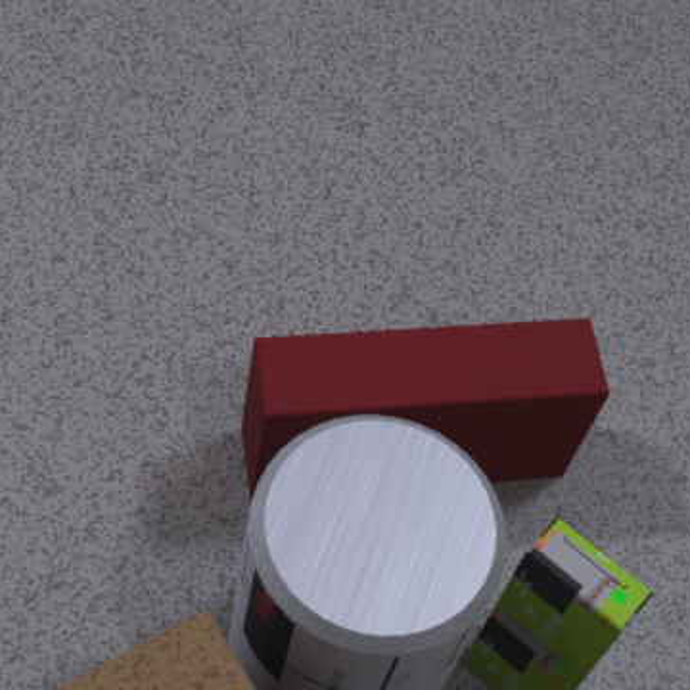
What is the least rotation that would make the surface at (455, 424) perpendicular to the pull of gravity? 90°
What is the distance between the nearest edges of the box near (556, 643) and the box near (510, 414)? 5.7 centimeters
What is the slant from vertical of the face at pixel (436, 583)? 90°
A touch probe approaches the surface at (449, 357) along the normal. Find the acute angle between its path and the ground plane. 90°
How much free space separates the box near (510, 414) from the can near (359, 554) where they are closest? 2.3 centimeters
